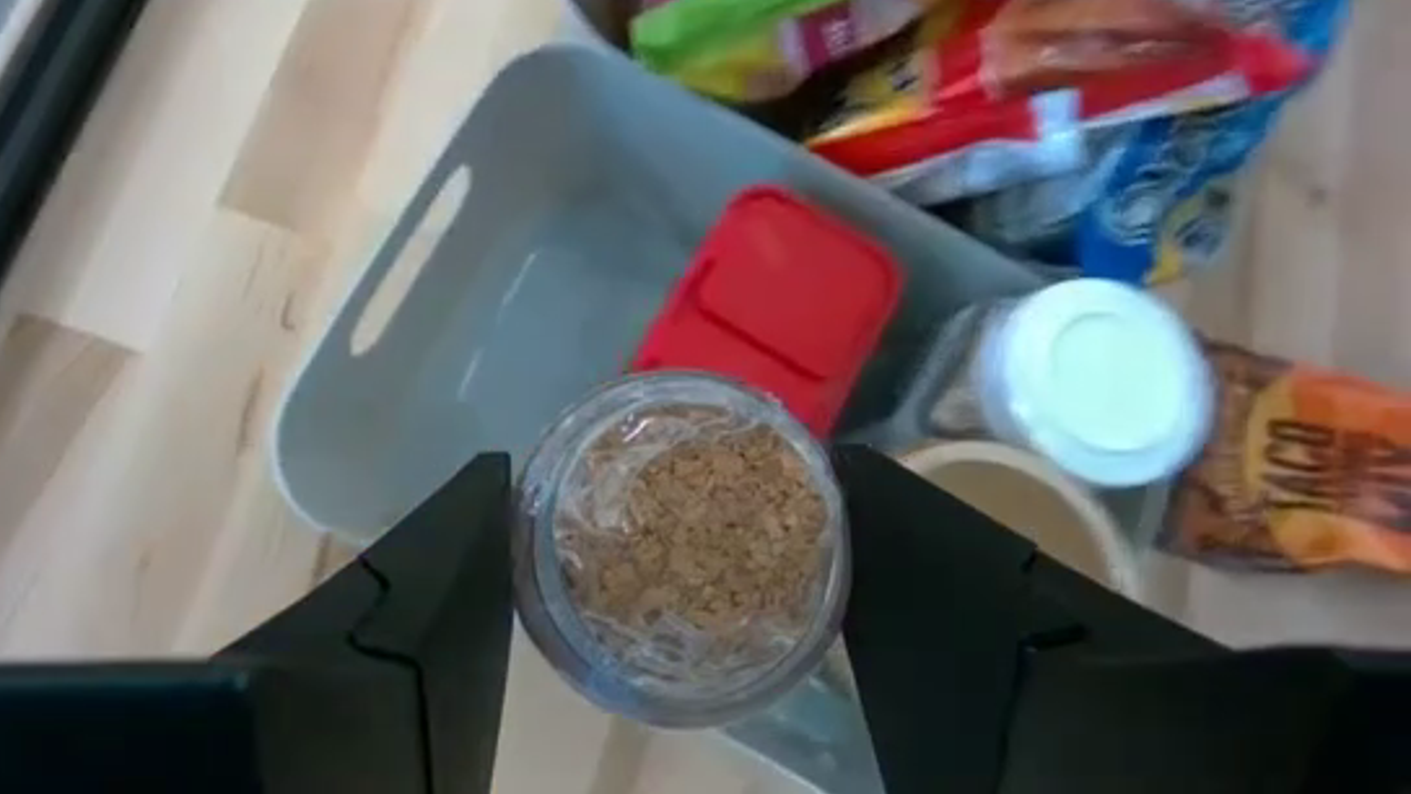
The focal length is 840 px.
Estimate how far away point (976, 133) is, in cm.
20.5
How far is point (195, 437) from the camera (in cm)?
26.4
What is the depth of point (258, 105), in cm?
29.2
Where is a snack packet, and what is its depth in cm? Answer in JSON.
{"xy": [1292, 494], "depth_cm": 28.0}
